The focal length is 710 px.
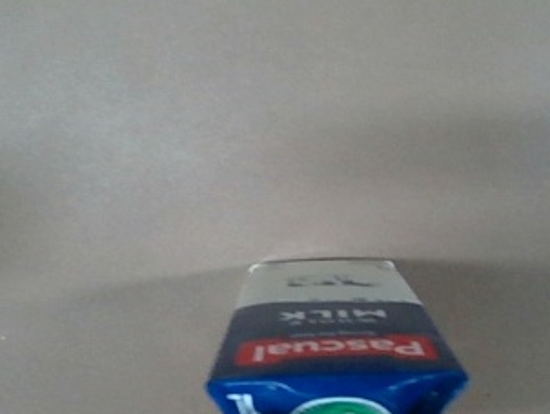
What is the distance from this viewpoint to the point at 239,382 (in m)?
0.185

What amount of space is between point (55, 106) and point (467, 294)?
0.759 ft

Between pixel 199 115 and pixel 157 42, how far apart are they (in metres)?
0.040

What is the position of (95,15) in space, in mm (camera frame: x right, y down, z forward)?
(-87, -92, 361)

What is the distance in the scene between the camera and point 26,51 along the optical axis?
1.192 ft

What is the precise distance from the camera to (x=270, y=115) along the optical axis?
0.362m

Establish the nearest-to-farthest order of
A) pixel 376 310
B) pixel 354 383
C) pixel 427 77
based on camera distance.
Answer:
pixel 354 383
pixel 376 310
pixel 427 77

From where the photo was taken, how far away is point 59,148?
14.45 inches

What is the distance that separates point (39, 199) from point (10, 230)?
0.023 meters

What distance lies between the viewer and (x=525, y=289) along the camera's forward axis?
1.200ft

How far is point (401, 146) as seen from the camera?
0.362 meters

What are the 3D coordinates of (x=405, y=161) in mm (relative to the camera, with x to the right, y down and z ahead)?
(66, -22, 362)

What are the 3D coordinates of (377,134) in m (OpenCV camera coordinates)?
(0.052, -0.036, 0.362)

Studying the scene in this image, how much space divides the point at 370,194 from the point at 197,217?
3.53 inches

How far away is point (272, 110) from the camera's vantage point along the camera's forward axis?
362 mm

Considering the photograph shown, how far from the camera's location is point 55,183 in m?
0.369

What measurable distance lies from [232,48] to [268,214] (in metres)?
0.083

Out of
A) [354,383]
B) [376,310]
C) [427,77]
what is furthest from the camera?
[427,77]

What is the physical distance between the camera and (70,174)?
368 mm

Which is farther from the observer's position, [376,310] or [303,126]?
[303,126]

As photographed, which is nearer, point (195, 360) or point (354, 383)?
point (354, 383)

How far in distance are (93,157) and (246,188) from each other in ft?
0.259
